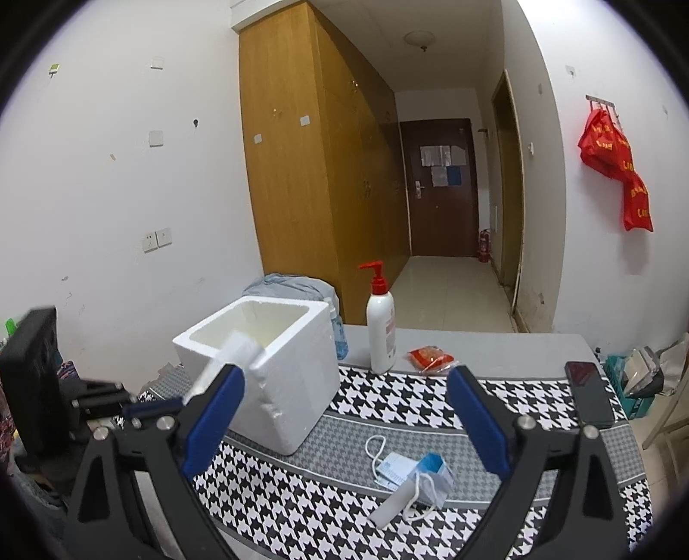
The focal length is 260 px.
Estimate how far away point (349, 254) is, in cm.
176.0
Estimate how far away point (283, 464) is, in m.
0.30
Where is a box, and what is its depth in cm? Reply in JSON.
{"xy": [267, 371], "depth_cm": 26.4}
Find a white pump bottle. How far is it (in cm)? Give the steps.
Pixel: (381, 328)
Edges: (366, 319), (395, 315)
Size in the image = √((395 − 366)² + (319 − 315)²) = 29 px
Actual size ≈ 5.1 cm
Distance = focal length × actual size / size in the image = 260 × 5.1 / 29 = 45.7 cm
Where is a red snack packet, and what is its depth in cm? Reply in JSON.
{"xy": [431, 358], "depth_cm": 44.6}
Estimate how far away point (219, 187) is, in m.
1.37
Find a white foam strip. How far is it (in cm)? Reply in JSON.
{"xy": [396, 502], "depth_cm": 22.2}
